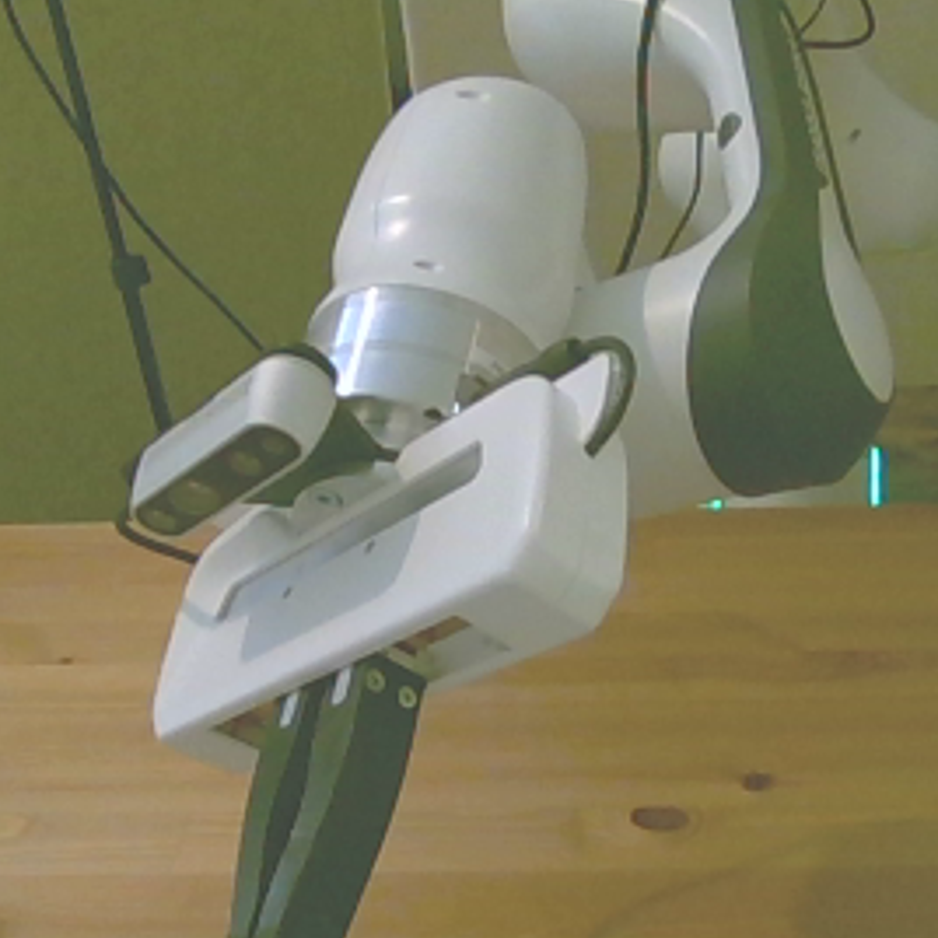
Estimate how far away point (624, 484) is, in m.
0.371
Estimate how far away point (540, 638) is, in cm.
35.9
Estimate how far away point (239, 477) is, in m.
0.462
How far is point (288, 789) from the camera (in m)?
0.385
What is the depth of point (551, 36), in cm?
60.2
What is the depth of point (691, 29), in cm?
56.3
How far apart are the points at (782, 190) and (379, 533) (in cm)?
22.7
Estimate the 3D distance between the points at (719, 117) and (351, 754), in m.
0.318
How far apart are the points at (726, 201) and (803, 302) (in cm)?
7.6
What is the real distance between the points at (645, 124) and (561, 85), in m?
0.043
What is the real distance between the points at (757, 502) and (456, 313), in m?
0.139
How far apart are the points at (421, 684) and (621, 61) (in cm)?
33.4
